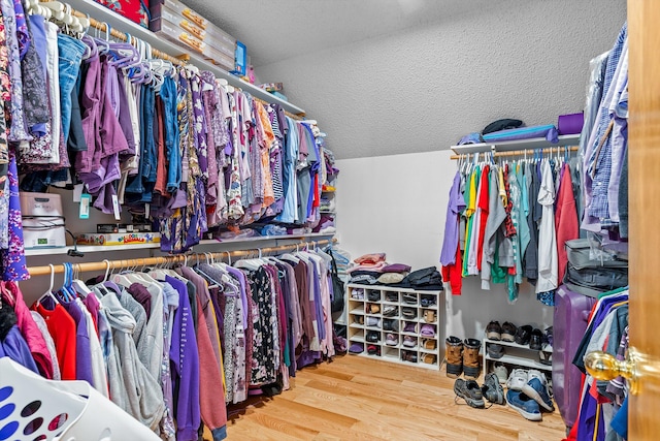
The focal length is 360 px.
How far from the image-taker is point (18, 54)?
1.18 metres

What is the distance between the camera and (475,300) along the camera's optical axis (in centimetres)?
306

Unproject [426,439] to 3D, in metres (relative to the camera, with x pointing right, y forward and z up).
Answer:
(0.53, 1.95, -1.20)

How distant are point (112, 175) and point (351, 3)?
5.91 ft

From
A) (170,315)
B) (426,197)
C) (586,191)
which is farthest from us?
(426,197)

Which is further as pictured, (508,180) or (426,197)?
(426,197)

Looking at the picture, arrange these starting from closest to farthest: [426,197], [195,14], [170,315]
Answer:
[170,315] < [195,14] < [426,197]

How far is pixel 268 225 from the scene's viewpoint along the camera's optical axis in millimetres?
2814

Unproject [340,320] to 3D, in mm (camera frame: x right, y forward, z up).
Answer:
(103, 3404, -955)

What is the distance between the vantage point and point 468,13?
2.35m

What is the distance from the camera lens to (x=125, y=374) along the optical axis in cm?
150

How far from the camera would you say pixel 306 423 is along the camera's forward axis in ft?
6.86

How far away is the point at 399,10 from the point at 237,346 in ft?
7.77

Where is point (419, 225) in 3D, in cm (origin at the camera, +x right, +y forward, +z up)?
(83, 331, -5)

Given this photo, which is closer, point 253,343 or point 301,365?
point 253,343

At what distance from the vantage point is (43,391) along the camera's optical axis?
2.74ft

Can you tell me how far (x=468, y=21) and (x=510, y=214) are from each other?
53.5 inches

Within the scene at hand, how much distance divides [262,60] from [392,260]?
2145 millimetres

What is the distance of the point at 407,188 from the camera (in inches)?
132

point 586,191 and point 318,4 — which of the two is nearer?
point 586,191

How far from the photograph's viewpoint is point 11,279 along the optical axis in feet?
4.04

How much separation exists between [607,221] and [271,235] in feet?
7.06

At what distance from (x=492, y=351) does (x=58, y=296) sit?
2735 mm
